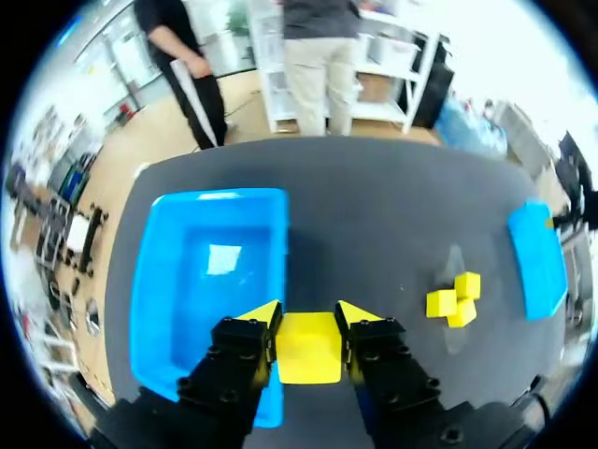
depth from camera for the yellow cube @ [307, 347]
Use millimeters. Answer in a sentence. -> The estimated depth of the yellow cube @ [307, 347] from the camera is 90 mm.
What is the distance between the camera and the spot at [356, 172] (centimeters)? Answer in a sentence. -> Relative to the camera, the spot at [356, 172] sits at a depth of 29.0 cm.
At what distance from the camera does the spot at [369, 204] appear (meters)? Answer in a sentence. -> In camera coordinates, the spot at [369, 204] has a depth of 0.266 m.
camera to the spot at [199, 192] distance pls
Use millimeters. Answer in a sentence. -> Relative to the camera, the spot at [199, 192] sits at a depth of 194 mm.
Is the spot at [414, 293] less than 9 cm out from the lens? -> nope
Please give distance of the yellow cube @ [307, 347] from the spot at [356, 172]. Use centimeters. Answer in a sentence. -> The segment joining the yellow cube @ [307, 347] and the spot at [356, 172] has a length of 26.1 cm.
